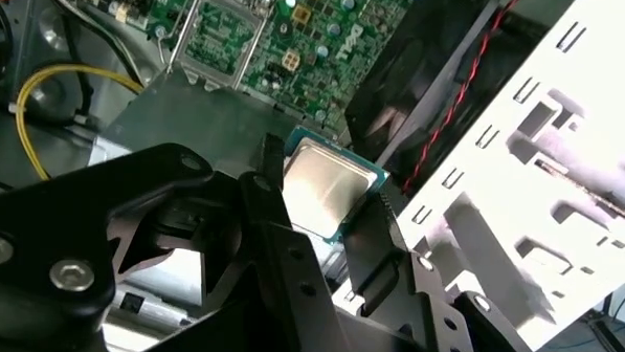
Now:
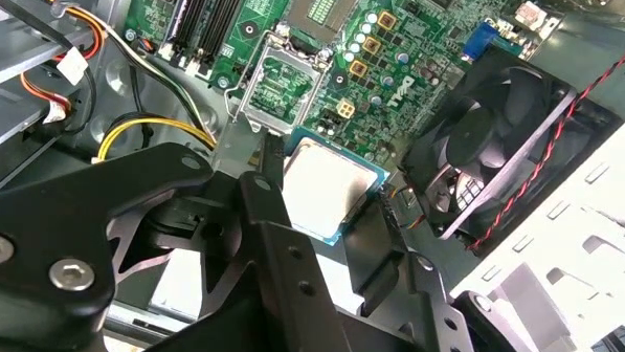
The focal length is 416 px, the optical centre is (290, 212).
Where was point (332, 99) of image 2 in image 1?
[277, 50]
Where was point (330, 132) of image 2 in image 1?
[275, 86]
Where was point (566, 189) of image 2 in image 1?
[494, 111]
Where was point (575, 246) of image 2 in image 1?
[545, 216]
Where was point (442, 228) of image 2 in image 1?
hidden
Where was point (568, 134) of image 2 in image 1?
[499, 54]
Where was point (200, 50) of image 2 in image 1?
out of view
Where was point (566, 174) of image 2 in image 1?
[494, 95]
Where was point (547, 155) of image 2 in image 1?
[472, 73]
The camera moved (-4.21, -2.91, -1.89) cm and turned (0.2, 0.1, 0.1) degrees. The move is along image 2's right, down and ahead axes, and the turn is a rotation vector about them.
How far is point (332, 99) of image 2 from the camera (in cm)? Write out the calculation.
Match in image 1: (277, 50)
Lens distortion: small
Corrected for the turn = (277, 50) rotated by (-0.2, -0.1, -0.1) degrees = (276, 52)
Parallax in x = 276 − 332 = -56 px
Pixels from centre = 276 − 290 = -14 px
Depth = (focal length × move right − pixels from centre × move ahead) / parallax = (416 × (-4.21) − (-14) × (-1.89)) / (-56) = (-1751.36 − 26.46) / (-56) = -1777.82 / (-56) = 31.7 cm
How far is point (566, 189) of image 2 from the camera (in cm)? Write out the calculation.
Match in image 1: (494, 111)
Lens distortion: small
Corrected for the turn = (494, 111) rotated by (-0.2, -0.1, -0.1) degrees = (493, 112)
Parallax in y = 112 − 189 = -77 px
Pixels from centre = 112 − 212 = -100 px
Depth = (focal length × move down − pixels from centre × move ahead) / parallax = (416 × (-2.91) − (-100) × (-1.89)) / (-77) = (-1210.56 − 189) / (-77) = -1399.56 / (-77) = 18.2 cm
